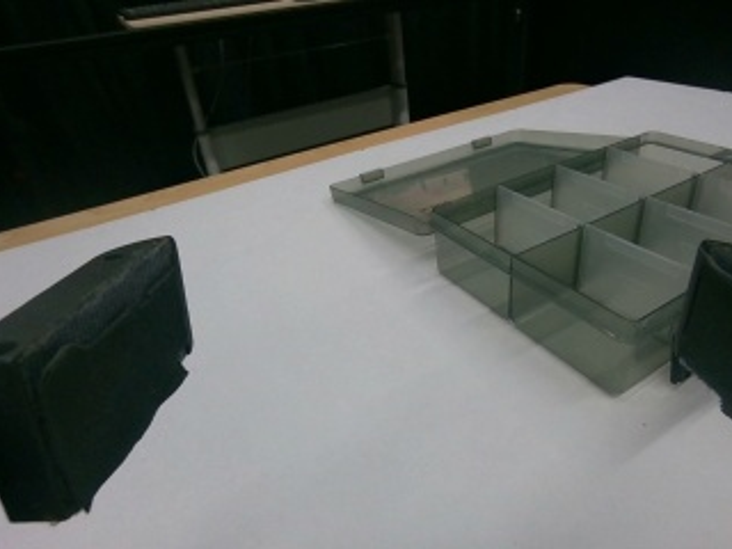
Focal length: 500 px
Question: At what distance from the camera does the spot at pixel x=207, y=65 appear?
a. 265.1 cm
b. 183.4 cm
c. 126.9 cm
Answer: b.

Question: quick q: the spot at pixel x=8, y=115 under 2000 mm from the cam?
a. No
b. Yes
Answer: b.

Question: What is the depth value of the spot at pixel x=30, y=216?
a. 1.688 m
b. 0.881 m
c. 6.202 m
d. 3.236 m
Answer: a.

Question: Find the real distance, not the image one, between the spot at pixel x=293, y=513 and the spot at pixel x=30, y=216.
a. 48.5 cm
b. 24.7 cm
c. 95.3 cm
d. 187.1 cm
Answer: d.

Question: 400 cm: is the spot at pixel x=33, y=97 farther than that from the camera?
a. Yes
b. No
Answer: b.

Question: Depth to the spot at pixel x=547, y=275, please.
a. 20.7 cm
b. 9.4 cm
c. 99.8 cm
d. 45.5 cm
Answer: a.

